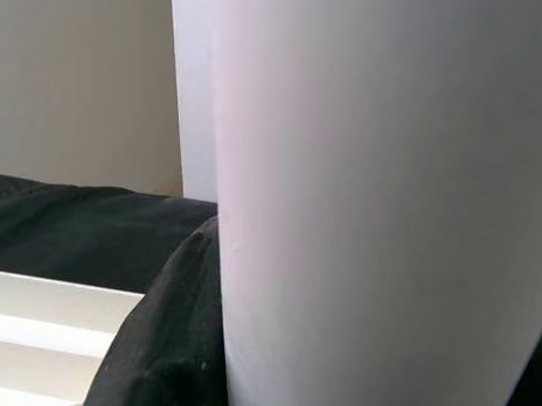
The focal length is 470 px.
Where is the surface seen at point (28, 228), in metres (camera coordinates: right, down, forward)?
(-0.221, 0.022, 0.451)

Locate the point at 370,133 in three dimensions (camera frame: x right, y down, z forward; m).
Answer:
(0.010, -0.007, 0.047)

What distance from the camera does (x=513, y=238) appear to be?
0.170ft

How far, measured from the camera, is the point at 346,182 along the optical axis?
1.99 inches

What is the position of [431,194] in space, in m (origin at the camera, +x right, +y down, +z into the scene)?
(0.017, -0.001, 0.049)

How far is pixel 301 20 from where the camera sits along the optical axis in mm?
45

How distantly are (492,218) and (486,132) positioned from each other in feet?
0.03

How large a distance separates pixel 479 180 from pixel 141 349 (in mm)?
45

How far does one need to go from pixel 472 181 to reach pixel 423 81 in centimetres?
1.2

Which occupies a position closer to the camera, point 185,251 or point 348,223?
point 348,223

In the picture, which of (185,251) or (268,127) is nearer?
(268,127)

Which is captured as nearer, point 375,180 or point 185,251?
point 375,180

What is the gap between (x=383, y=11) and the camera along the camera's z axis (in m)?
0.04

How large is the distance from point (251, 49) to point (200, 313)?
0.115ft

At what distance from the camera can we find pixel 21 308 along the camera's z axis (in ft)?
0.96

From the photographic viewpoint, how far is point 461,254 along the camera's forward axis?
0.05m

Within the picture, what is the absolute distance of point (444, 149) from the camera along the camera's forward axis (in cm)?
4.7

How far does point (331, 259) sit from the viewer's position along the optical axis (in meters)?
0.06

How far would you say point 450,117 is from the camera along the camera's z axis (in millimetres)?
45
